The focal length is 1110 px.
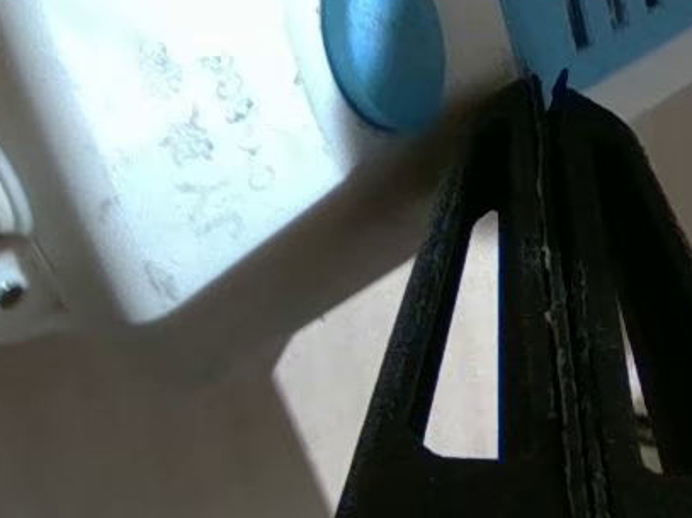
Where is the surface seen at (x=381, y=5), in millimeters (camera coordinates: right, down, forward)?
(4, -27, 117)

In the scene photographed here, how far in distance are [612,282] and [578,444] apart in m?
0.020

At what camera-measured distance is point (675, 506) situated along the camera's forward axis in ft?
0.252

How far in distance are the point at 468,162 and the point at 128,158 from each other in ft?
0.117

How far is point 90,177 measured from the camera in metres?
0.106

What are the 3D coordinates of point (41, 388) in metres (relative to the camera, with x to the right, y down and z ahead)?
(-0.033, 0.014, 0.126)

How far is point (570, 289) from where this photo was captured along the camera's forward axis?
0.099 m

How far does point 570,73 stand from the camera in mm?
136

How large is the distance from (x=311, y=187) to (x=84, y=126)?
0.026 meters

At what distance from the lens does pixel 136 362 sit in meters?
0.118

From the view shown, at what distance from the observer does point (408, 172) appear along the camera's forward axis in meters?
0.127

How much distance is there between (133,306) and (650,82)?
0.249ft

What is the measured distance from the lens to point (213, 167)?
11.2cm

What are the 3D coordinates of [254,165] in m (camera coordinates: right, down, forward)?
(-0.009, -0.010, 0.115)

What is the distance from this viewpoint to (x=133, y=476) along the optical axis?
0.136 metres

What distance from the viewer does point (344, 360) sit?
0.487 feet
